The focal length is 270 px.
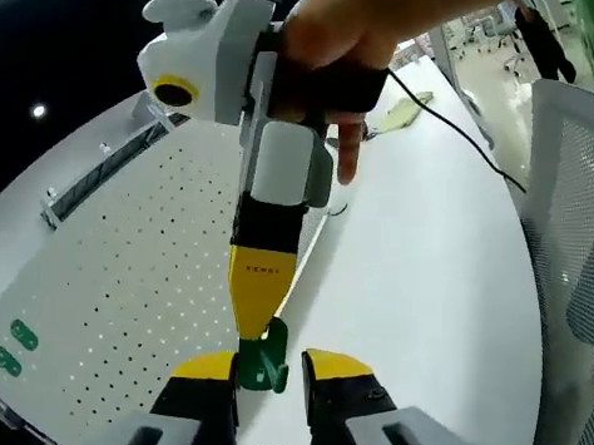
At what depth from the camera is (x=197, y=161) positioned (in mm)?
433

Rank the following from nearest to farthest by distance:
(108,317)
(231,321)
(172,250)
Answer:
1. (108,317)
2. (172,250)
3. (231,321)

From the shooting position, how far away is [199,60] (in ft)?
0.333

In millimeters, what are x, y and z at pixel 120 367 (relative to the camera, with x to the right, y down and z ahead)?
(-230, 197, 256)

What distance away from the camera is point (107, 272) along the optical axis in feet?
0.929

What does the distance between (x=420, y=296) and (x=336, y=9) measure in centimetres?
31.4

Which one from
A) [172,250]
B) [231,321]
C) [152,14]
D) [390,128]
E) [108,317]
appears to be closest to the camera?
[152,14]

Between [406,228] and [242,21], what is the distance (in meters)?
0.397

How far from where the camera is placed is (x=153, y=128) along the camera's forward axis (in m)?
2.350

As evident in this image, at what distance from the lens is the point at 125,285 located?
0.980ft

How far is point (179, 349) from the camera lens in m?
0.326

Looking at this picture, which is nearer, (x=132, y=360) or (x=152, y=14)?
(x=152, y=14)

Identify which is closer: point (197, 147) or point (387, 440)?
point (387, 440)

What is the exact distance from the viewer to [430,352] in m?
0.234

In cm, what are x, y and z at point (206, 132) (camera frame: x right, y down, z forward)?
(-16.9, -17.3, 46.2)

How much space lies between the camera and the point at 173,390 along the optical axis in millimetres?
66

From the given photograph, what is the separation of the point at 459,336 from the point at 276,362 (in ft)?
0.717

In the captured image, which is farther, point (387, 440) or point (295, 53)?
point (295, 53)

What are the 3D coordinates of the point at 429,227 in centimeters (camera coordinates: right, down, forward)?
(21.1, 0.7, 38.3)

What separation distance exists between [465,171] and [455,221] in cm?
12.7

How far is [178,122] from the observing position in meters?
2.872

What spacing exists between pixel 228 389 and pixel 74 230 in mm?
336

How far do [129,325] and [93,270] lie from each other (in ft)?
0.296
